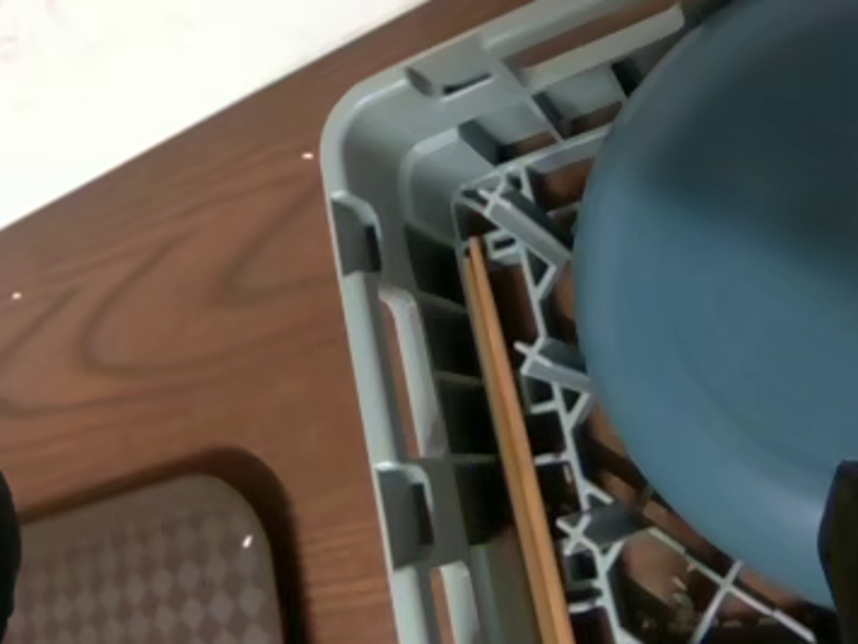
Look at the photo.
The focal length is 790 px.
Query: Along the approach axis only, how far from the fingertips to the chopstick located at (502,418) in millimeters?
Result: 183 mm
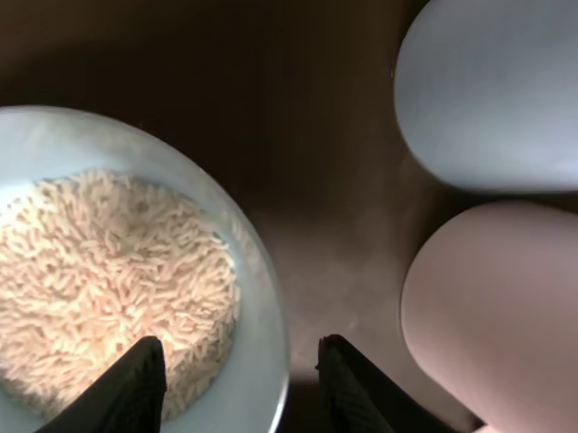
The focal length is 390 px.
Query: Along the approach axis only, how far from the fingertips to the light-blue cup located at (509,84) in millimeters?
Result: 19 mm
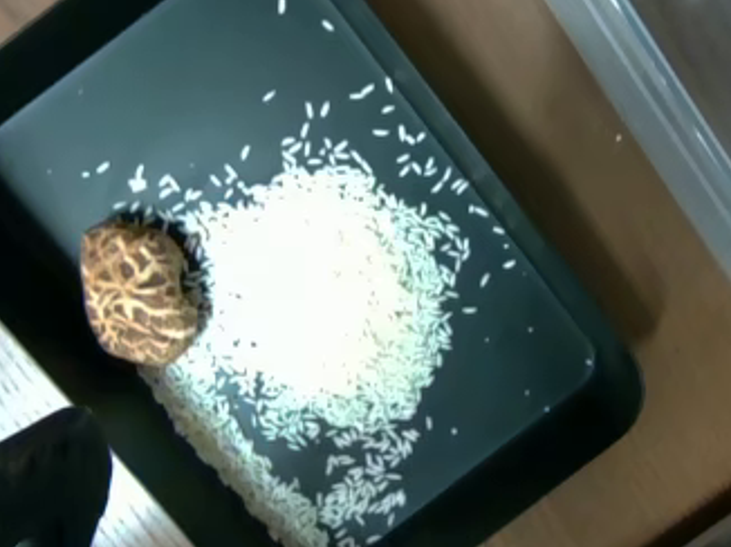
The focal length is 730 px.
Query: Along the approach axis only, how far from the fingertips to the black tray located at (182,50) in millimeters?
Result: 235 mm
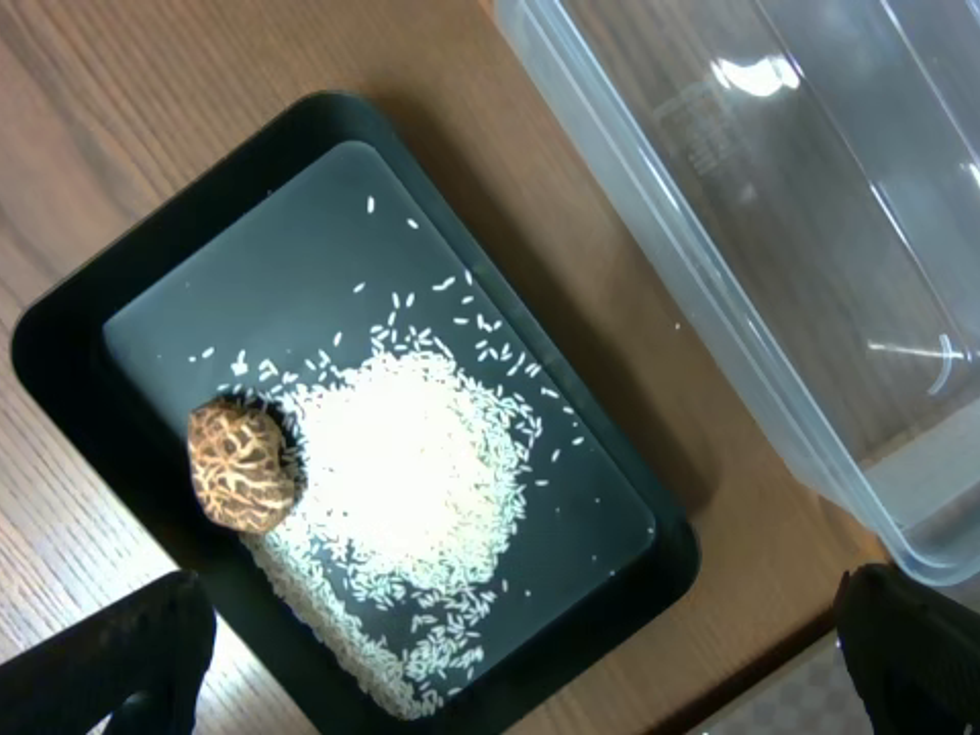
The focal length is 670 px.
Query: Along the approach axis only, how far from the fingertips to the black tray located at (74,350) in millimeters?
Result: 209 mm
